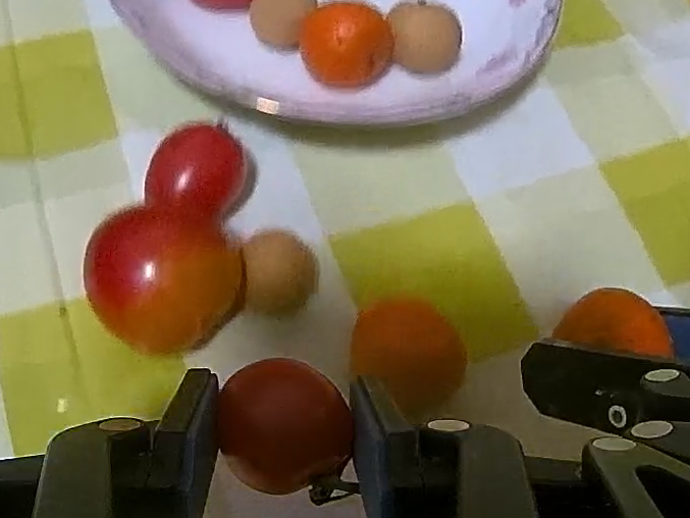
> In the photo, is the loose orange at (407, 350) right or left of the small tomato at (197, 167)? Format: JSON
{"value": "right"}
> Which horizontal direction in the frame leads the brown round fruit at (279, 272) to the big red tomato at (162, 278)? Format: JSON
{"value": "left"}
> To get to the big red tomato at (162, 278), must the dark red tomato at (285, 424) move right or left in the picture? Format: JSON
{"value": "left"}
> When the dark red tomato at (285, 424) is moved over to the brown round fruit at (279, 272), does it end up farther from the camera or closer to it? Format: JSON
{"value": "farther"}
